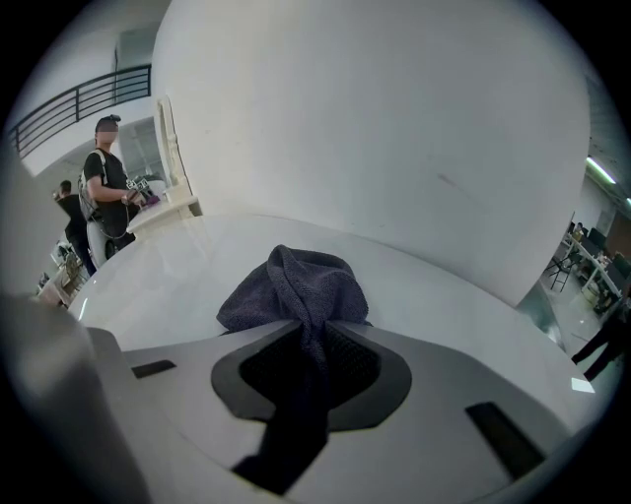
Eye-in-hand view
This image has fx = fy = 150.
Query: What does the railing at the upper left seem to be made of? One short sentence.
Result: It seems to be made of dark metal.
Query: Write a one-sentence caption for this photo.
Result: A wide-angle gripper view shows a dark cloth on a glossy white table, with people standing in the background.
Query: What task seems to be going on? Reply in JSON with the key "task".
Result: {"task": "gripping or lifting a cloth from a white surface"}
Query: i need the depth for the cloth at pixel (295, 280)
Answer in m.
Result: approx. 0.122 meters
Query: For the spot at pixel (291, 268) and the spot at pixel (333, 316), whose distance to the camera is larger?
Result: the spot at pixel (291, 268)
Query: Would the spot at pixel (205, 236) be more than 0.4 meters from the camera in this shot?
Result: no
